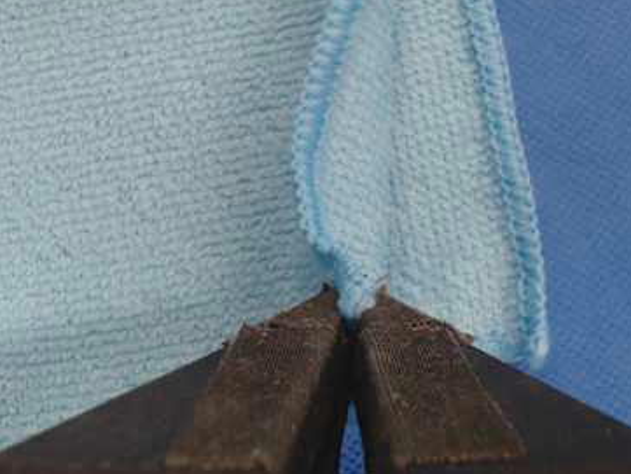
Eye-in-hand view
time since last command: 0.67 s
(1) The light blue towel located at 67,132 — depth, in cm? Roughly is fine.
Solution: roughly 19 centimeters
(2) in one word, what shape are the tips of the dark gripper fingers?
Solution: pointed
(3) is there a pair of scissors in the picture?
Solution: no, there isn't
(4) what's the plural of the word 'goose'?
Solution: geese
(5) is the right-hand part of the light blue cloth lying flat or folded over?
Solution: folded over
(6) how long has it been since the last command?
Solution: 0.67 s
